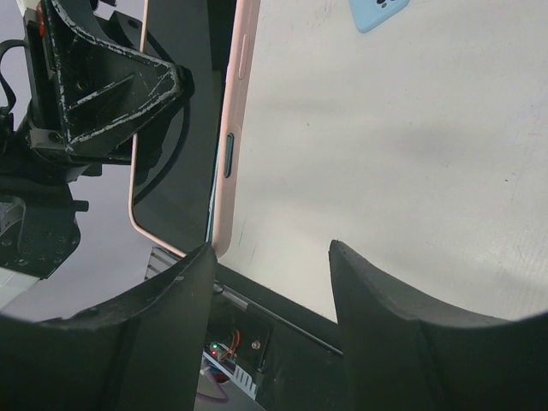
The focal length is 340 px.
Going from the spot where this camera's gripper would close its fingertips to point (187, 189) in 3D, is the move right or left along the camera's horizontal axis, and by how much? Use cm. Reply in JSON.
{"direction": "left", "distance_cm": 4.0}

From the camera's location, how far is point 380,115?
453mm

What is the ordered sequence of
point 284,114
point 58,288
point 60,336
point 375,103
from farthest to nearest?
point 58,288 → point 284,114 → point 375,103 → point 60,336

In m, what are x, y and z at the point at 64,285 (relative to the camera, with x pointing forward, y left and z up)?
(0.678, 0.431, -0.155)

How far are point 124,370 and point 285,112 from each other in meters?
0.556

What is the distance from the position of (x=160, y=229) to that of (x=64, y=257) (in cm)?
18.5

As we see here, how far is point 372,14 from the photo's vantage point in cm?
48.0

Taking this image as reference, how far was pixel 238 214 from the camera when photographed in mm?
612

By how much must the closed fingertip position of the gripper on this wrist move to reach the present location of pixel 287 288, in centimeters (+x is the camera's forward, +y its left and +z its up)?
(35.9, -2.0, -10.1)

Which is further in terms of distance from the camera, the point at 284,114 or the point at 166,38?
the point at 284,114

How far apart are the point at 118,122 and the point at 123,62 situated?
0.033 meters

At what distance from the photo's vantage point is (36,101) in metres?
0.199

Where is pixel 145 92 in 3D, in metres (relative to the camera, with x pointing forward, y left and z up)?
(0.168, 0.066, 0.059)

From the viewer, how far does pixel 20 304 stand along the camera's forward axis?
24.68 inches

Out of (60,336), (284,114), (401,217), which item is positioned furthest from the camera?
(284,114)

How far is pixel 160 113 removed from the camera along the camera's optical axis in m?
0.173

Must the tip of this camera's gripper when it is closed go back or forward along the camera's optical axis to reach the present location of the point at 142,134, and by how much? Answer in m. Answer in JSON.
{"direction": "forward", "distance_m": 0.036}

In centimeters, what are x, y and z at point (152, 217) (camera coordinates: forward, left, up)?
(17.9, 6.5, -0.4)

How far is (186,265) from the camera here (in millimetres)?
113

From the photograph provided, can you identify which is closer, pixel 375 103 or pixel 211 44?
pixel 211 44

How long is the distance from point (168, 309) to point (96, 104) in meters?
0.155

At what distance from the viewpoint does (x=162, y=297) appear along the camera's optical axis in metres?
0.086

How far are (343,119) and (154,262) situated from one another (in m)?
0.540

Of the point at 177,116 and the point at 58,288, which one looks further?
the point at 58,288

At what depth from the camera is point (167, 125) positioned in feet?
0.558

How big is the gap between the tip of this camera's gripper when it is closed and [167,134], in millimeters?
80

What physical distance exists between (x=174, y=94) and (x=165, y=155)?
3.2 cm
